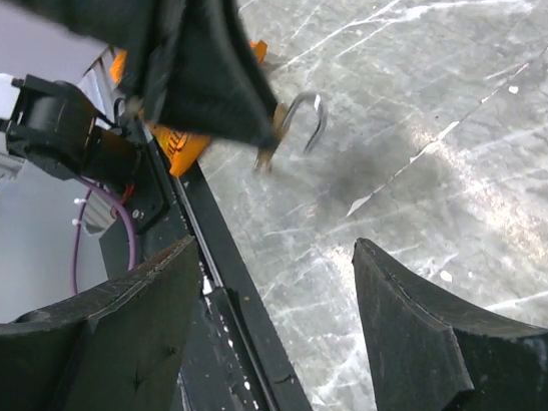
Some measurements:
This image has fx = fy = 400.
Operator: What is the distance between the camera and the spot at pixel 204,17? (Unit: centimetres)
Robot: Close to 20.0 centimeters.
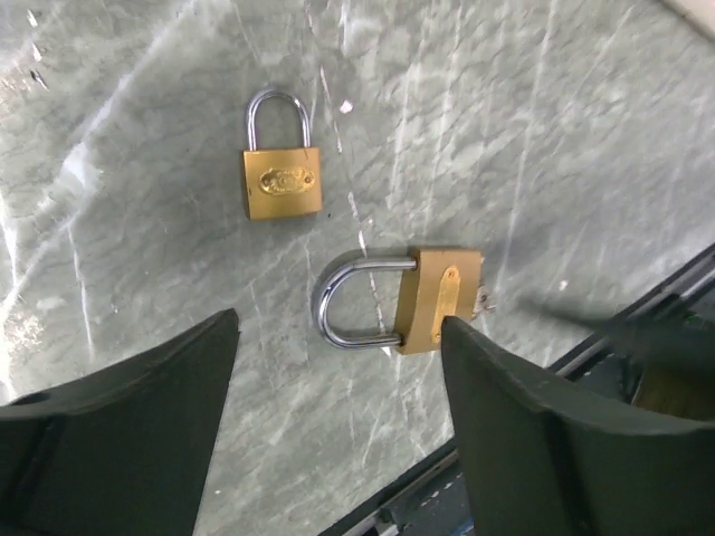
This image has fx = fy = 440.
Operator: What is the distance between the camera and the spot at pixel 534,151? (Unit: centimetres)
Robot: Close to 29.8 centimeters.
